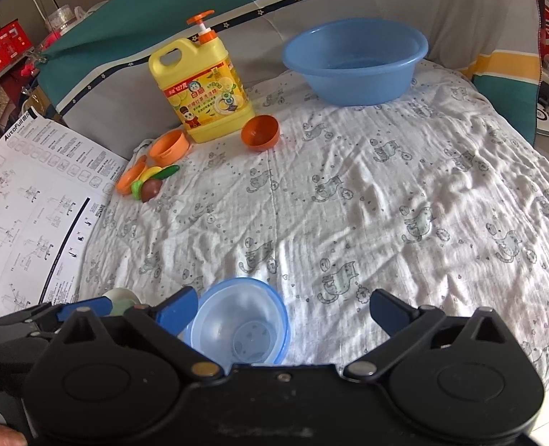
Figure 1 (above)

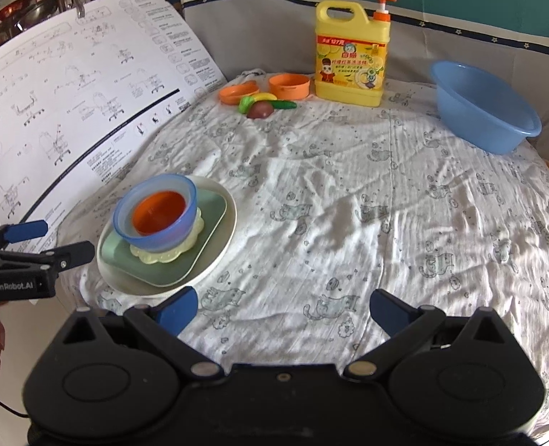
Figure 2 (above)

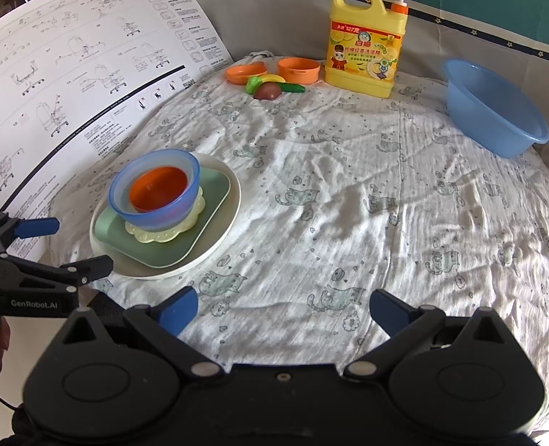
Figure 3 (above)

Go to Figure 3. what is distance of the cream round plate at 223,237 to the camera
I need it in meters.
0.251
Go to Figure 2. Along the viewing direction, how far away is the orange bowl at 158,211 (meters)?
0.295
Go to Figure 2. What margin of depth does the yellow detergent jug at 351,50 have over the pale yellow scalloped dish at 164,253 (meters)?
0.154
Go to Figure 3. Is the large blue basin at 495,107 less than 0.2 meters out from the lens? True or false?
false
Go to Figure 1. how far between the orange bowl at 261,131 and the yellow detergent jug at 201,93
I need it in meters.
0.149
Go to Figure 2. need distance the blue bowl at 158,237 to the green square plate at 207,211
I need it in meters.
0.083
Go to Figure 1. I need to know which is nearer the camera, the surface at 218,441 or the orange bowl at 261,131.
surface at 218,441
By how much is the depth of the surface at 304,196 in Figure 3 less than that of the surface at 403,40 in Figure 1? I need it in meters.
0.083
